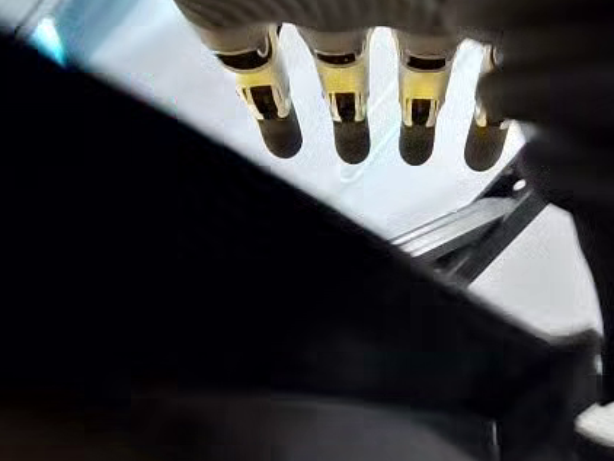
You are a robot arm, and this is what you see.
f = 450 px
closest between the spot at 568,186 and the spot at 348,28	the spot at 568,186
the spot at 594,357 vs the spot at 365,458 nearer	the spot at 365,458
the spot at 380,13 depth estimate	8 cm
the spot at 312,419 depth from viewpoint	9 cm
